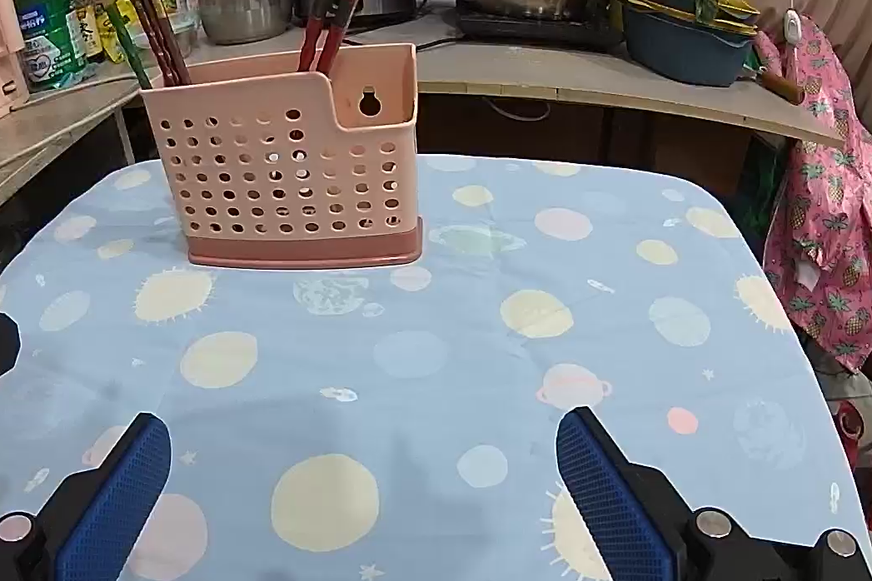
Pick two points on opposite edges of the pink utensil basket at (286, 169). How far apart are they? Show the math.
True size ~ 16.0 cm
Edges: (278, 53), (288, 268)
Size in the image = sqrt((288 - 278)**2 + (268 - 53)**2) = 215 px
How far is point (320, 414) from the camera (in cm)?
27.6
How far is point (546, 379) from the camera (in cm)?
27.8
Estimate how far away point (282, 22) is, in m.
0.879
